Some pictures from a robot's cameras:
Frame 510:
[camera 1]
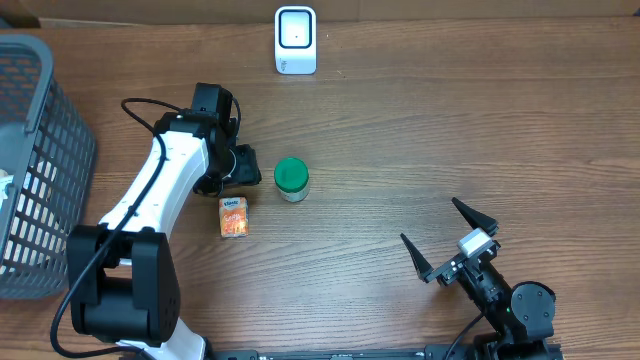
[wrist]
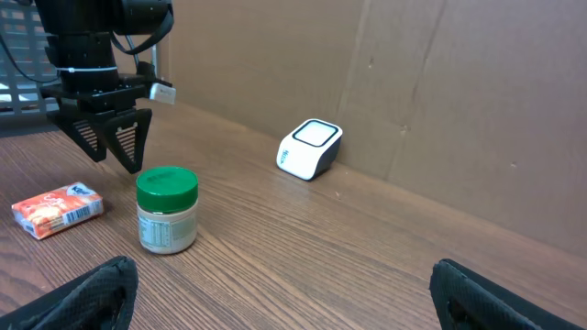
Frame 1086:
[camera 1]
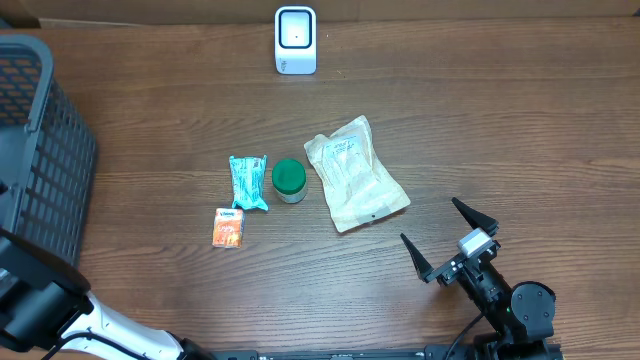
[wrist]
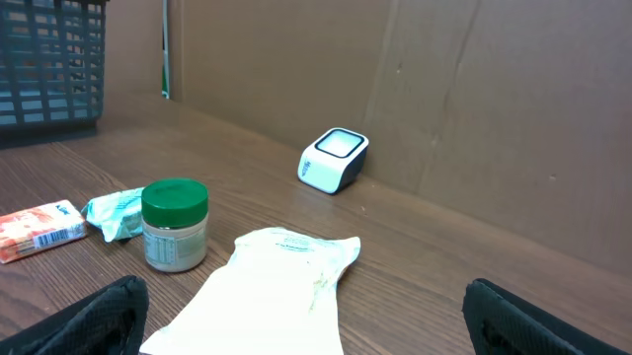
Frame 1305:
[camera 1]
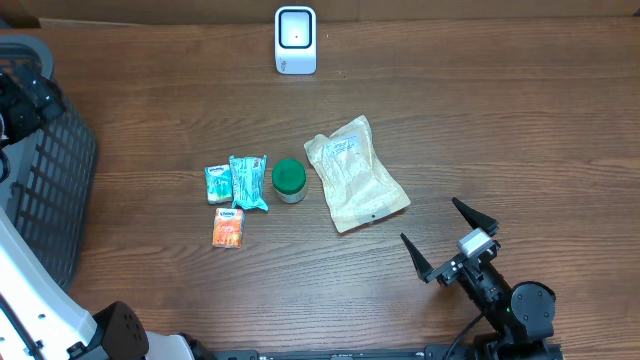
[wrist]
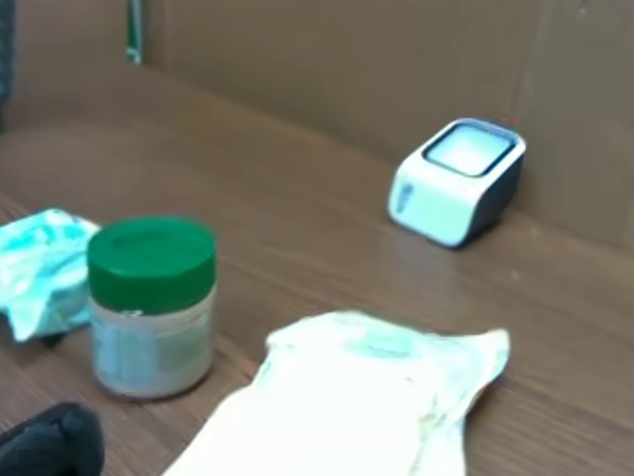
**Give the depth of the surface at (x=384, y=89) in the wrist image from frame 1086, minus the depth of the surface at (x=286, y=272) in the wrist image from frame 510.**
26.9 cm

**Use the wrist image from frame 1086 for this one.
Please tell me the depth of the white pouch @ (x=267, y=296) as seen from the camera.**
approximately 30.3 cm

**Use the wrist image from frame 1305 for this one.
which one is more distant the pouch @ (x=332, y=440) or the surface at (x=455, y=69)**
the surface at (x=455, y=69)

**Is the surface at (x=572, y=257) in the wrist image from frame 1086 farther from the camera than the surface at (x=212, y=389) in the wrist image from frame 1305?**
yes

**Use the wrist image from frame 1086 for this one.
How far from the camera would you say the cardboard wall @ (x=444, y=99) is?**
approximately 56.4 cm

